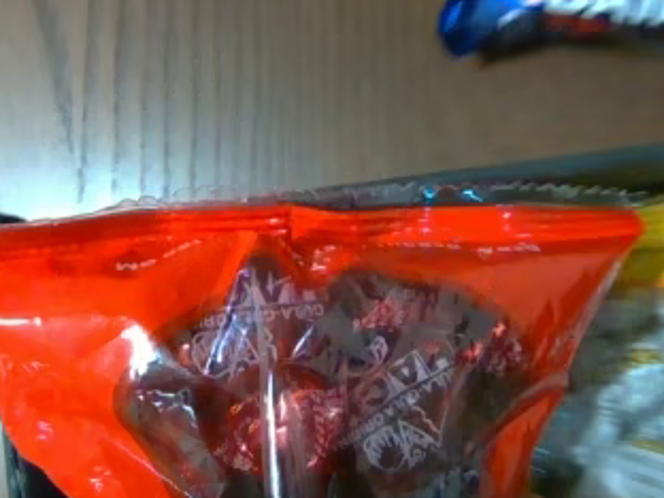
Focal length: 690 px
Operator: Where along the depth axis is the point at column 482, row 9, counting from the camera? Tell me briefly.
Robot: Looks like 6.8 inches.
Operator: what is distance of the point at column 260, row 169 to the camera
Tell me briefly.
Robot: 7.8 inches, roughly.
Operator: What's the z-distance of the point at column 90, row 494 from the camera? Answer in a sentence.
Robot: The point at column 90, row 494 sits about 3.7 inches away.
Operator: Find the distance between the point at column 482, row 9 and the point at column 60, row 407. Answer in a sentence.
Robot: It comes to 5.3 inches.
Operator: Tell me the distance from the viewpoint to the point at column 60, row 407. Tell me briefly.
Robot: Somewhere near 3.7 inches.
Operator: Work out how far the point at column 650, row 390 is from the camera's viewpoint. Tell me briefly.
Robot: Around 5.4 inches.
